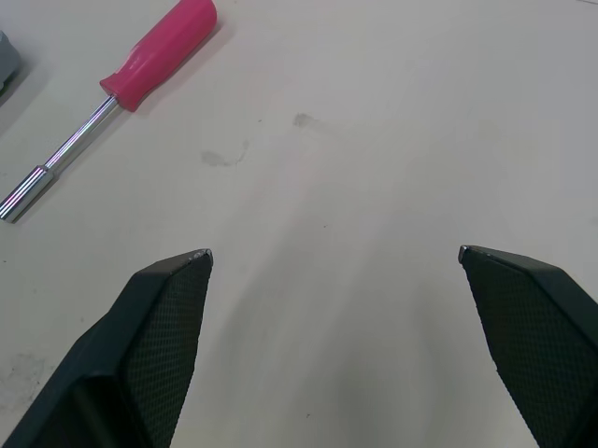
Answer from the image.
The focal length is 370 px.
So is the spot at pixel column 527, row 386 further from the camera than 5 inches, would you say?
Nope

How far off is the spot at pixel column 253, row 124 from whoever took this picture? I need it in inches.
8.2 inches

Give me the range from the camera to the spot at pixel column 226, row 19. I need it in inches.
9.8 inches

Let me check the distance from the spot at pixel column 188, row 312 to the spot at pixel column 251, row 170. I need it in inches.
4.9 inches

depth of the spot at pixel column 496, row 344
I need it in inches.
3.3 inches

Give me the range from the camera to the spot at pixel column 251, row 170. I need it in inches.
7.8 inches

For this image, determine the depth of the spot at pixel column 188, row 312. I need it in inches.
3.3 inches

